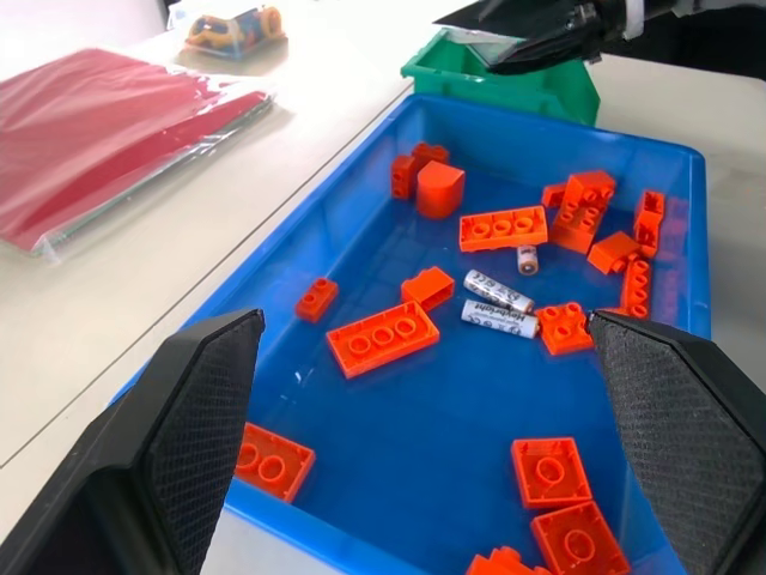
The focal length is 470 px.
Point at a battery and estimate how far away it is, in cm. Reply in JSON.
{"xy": [476, 282], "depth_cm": 30.3}
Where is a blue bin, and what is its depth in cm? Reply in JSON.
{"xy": [411, 491], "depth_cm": 22.5}
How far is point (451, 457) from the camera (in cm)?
23.7
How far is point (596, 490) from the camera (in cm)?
22.3
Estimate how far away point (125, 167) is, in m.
0.403
